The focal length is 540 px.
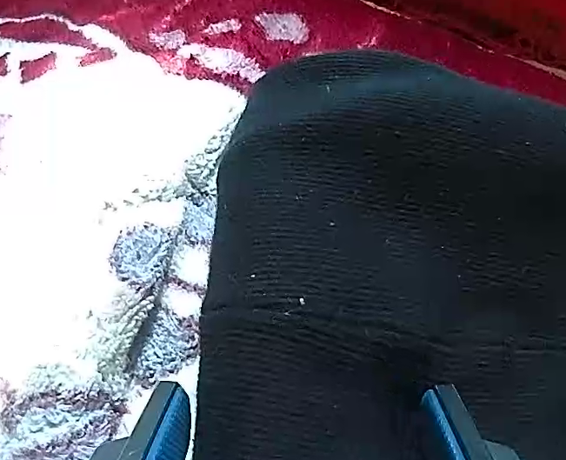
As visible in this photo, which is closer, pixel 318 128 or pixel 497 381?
pixel 497 381

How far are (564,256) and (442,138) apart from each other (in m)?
0.05

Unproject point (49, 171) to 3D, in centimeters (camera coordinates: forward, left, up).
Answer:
(19.3, 9.1, 2.4)

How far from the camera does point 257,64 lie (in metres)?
0.23

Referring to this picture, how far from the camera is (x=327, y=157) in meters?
0.14

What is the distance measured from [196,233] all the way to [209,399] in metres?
0.08

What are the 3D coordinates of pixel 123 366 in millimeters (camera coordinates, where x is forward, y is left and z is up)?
(155, 49, -41)

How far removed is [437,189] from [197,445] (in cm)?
8.9

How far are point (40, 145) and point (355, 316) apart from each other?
0.15 metres

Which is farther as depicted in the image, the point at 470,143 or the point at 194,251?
the point at 194,251

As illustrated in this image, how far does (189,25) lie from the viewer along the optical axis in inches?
9.96

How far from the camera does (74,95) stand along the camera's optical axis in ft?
0.72

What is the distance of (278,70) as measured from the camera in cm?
17.4

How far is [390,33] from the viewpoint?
0.28m

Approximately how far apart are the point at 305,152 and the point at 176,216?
0.06 m

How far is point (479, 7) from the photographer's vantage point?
32.8 cm

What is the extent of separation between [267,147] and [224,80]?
0.09 meters

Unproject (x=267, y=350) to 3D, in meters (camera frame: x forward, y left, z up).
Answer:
(0.116, 0.004, -0.027)

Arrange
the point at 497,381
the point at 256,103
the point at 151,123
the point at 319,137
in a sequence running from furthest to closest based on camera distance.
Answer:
the point at 151,123 → the point at 256,103 → the point at 319,137 → the point at 497,381

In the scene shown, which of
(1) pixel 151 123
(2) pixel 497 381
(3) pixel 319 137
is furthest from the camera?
(1) pixel 151 123

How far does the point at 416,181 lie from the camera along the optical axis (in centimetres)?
13.9

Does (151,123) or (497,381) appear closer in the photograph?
(497,381)

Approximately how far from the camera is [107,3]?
272 mm
